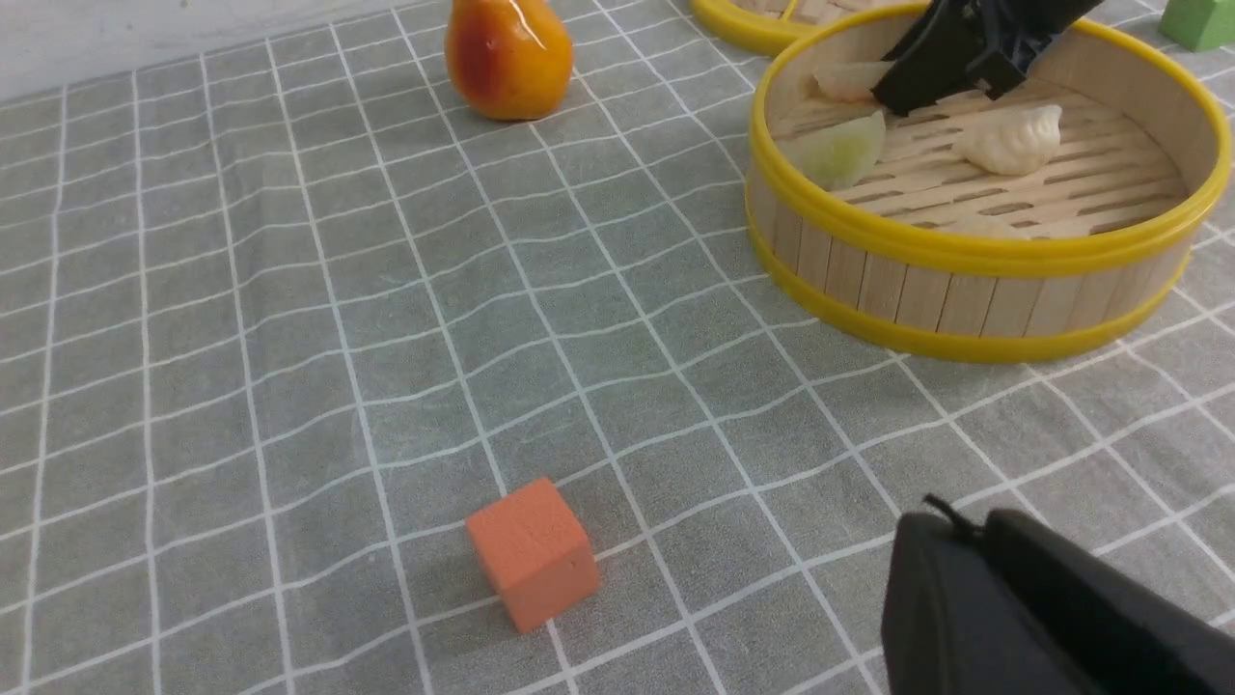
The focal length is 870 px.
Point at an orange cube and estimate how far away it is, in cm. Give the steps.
Location: (529, 539)
Edges: (505, 497), (565, 608)
Size in pixels = √((565 - 505)² + (608 - 497)²) = 126 px
True size ≈ 4.8 cm
Depth = focal length · true size / size in pixels = 870 · 4.8 / 126 = 33.1 cm
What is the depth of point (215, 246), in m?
0.51
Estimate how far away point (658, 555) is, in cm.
34.7
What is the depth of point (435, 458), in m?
0.39
